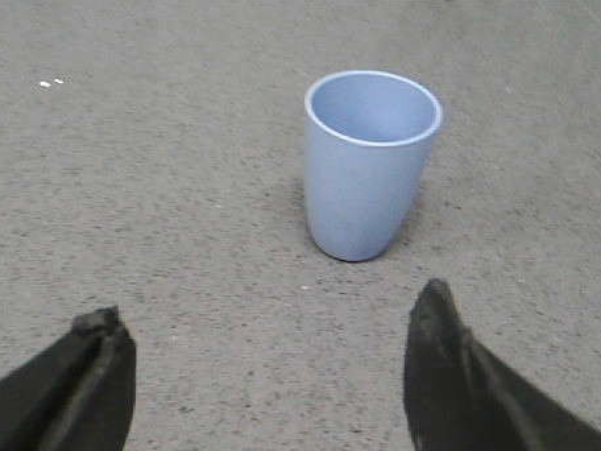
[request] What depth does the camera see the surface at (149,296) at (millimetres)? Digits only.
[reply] 395
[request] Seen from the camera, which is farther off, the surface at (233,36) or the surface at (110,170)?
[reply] surface at (233,36)
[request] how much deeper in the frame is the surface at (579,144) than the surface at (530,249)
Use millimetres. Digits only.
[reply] 98
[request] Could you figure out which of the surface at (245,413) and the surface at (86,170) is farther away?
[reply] surface at (86,170)
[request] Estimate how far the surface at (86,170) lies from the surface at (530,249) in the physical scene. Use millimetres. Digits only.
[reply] 323
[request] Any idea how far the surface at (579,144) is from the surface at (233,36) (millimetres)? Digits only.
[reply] 341
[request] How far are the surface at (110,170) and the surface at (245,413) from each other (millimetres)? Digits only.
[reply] 227
